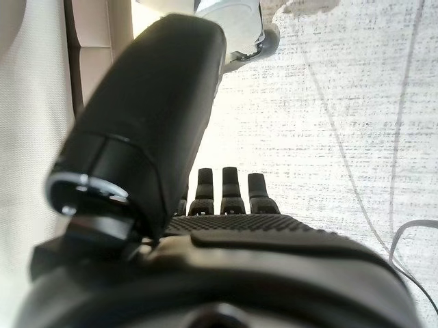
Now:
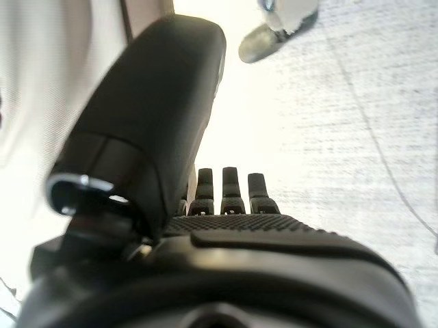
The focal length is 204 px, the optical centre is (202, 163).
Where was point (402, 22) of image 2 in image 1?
[356, 55]
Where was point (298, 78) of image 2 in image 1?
[259, 99]
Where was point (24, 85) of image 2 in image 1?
out of view
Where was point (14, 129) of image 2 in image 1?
out of view
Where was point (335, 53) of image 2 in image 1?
[294, 79]
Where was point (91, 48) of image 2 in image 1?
[26, 32]
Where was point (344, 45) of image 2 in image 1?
[303, 72]
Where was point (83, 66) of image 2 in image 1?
[13, 51]
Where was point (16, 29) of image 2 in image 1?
out of view
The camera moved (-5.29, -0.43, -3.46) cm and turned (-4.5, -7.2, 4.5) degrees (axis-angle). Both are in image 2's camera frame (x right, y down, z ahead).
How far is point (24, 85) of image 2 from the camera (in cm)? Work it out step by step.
Match in image 1: out of view, so can't triangulate
Depth ≈ 34.0 cm
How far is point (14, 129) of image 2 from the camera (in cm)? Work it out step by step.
Match in image 1: out of view, so can't triangulate
Depth ≈ 36.7 cm
